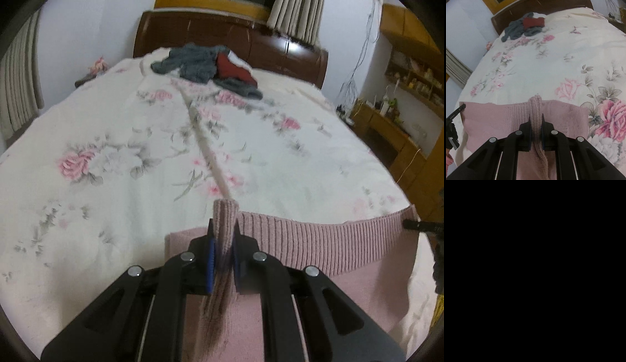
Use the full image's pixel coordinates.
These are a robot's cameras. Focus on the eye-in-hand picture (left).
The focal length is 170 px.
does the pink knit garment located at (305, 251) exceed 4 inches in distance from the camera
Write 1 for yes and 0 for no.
1

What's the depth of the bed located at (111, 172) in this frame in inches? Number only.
10.9

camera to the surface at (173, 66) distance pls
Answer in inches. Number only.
29.8

